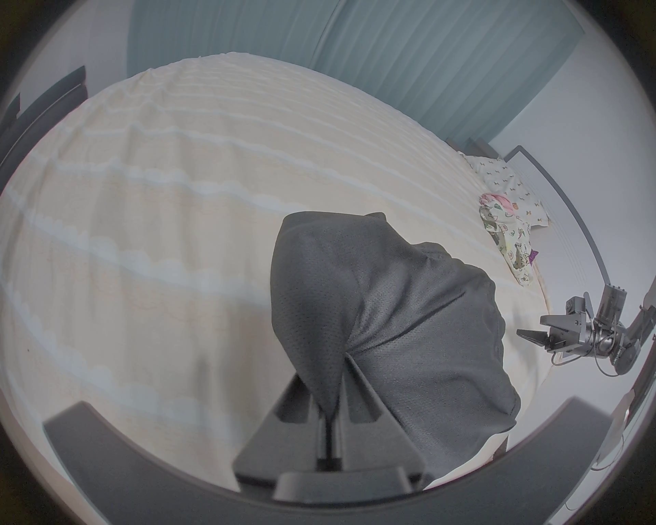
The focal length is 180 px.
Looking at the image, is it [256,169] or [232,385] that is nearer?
[232,385]

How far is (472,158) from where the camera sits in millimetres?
944

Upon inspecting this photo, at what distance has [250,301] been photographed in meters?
0.101

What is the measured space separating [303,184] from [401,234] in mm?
120

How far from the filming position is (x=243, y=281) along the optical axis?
10.5 centimetres

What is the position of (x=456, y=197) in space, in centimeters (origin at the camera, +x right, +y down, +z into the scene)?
(32.6, -16.4, 37.2)

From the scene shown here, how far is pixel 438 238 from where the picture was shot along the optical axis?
229 mm

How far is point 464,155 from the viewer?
39.49 inches

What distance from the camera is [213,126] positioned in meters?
0.159

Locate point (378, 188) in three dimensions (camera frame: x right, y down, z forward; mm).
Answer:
(68, -99, 220)

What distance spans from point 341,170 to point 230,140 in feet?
0.439

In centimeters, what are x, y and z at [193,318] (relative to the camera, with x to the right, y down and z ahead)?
(-7.5, 3.2, 8.3)

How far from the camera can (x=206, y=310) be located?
88mm

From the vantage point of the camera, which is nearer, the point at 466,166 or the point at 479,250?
the point at 479,250

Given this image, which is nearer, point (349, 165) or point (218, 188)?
point (218, 188)

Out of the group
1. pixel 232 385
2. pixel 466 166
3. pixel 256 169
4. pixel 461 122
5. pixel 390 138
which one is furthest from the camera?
pixel 461 122

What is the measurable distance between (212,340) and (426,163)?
0.552m

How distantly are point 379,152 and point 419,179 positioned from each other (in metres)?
0.094

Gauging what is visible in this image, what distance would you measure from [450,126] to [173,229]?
6.342ft

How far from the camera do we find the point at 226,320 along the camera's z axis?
0.091 metres

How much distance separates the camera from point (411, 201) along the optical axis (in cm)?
24.4

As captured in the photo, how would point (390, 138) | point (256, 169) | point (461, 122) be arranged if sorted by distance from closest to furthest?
point (256, 169) → point (390, 138) → point (461, 122)

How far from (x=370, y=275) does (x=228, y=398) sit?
0.126 metres
